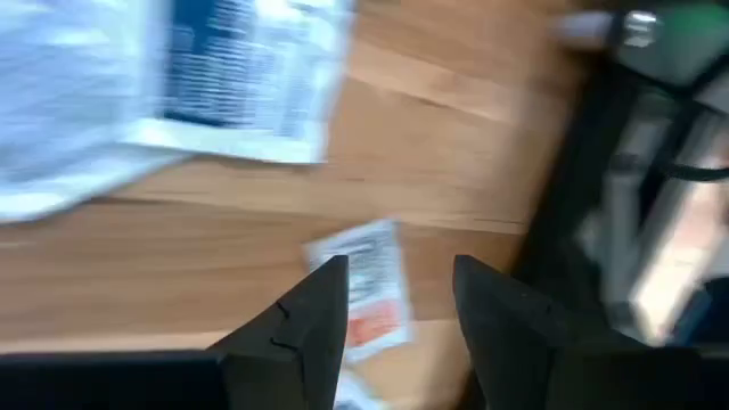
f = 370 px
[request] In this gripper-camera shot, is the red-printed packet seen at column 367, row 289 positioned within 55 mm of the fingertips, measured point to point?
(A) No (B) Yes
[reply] (B)
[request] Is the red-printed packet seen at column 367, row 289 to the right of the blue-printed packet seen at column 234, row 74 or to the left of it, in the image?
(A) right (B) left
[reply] (A)
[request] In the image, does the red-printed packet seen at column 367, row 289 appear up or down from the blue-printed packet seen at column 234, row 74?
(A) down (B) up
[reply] (A)
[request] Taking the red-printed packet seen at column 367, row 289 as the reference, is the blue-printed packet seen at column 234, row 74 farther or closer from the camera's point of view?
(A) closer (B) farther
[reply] (A)
